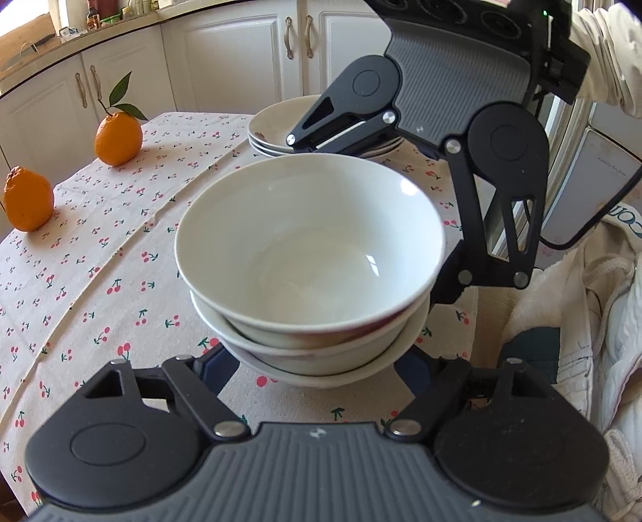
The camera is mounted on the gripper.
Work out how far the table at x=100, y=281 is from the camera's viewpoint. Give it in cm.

Roughly 21.5 centimeters.

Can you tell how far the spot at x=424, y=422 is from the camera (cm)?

Roughly 6.1 centimeters.

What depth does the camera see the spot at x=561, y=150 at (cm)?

Roughly 42.5 centimeters.

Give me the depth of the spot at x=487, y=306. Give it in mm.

Roughly 199 millimeters.

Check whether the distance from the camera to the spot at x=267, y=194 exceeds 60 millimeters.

Yes.

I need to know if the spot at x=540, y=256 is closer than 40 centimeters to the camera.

No.

